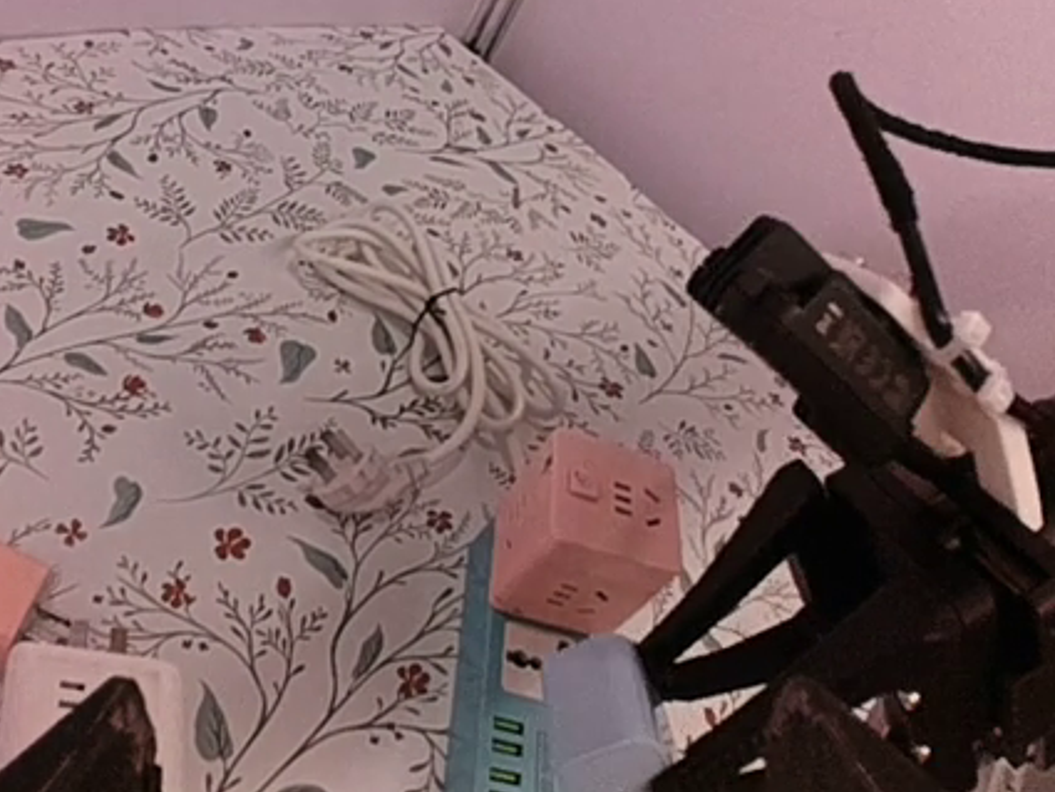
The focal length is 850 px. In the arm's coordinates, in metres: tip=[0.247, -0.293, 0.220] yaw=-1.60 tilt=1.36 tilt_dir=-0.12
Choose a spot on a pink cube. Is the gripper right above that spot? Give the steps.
Pink cube: pixel (589, 520)
Going straight down, the gripper lands: below the picture
Error right in the picture: about 0.111 m
Error up in the picture: about 0.156 m
Picture right, in the arm's axes = (cos(yaw), sin(yaw)) = (cos(-1.60), sin(-1.60)) = (-0.029, -1.000)
Picture up, in the arm's axes = (-sin(yaw), cos(yaw)) = (1.000, -0.029)
Move = error right * picture right + error up * picture up = 0.111 * (-0.029, -1.000) + 0.156 * (1.000, -0.029) = (0.153, -0.116) m
New position = tip + move = (0.247, -0.293) + (0.153, -0.116) = (0.400, -0.409) m
Length of the move = sqrt(0.153^2 + (-0.116)^2) = 0.192 m
Lined up (within 0.02 m)? 0.192 >= 0.02, so no
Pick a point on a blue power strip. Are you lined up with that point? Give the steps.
Blue power strip: pixel (500, 788)
Going straight down, the gripper lands: below the picture
Error right in the picture: about 0.101 m
Error up in the picture: about 0.068 m
Picture right, in the arm's axes = (cos(yaw), sin(yaw)) = (cos(-1.60), sin(-1.60)) = (-0.029, -1.000)
Picture up, in the arm's axes = (-sin(yaw), cos(yaw)) = (1.000, -0.029)
Move = error right * picture right + error up * picture up = 0.101 * (-0.029, -1.000) + 0.068 * (1.000, -0.029) = (0.065, -0.103) m
New position = tip + move = (0.247, -0.293) + (0.065, -0.103) = (0.312, -0.396) m
Length of the move = sqrt(0.065^2 + (-0.103)^2) = 0.122 m
Lined up (within 0.02 m)? 0.122 >= 0.02, so no
